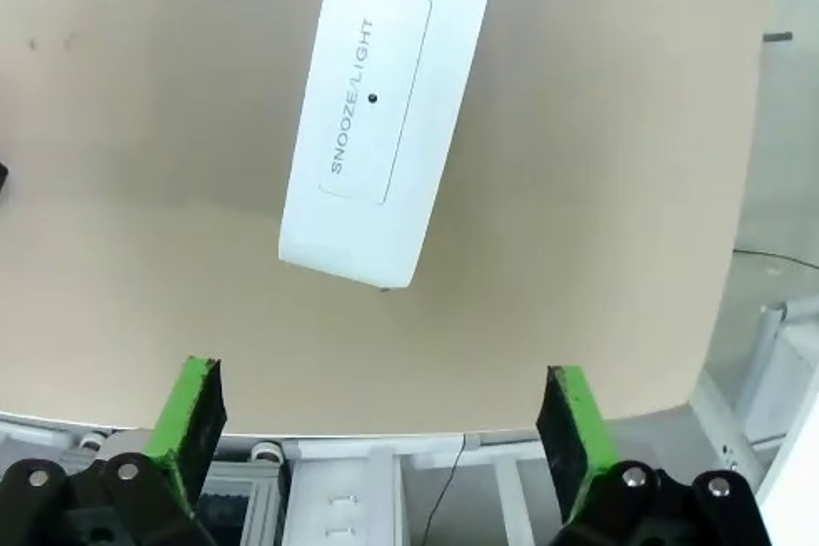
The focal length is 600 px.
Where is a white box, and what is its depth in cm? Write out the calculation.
Location: (391, 79)
Edges: (310, 63), (463, 97)
Size in pixels = √((463 − 310)² + (97 − 63)²) = 157 px
True size ≈ 4.7 cm
Distance = focal length × true size / size in pixels = 600 × 4.7 / 157 = 18.0 cm
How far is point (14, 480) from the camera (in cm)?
9.7
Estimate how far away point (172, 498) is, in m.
0.099
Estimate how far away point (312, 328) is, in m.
0.290
